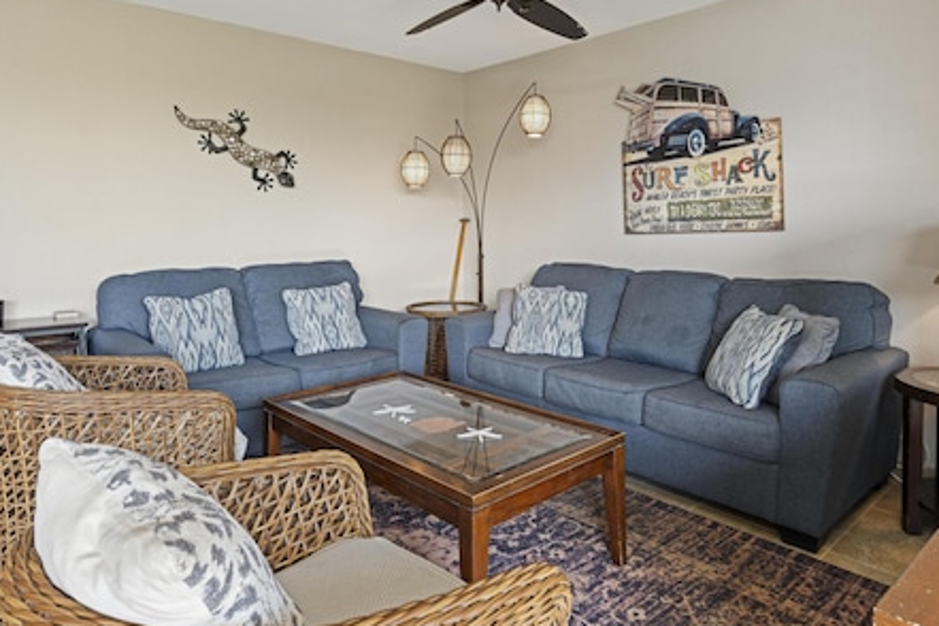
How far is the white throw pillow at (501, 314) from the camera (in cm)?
388.1
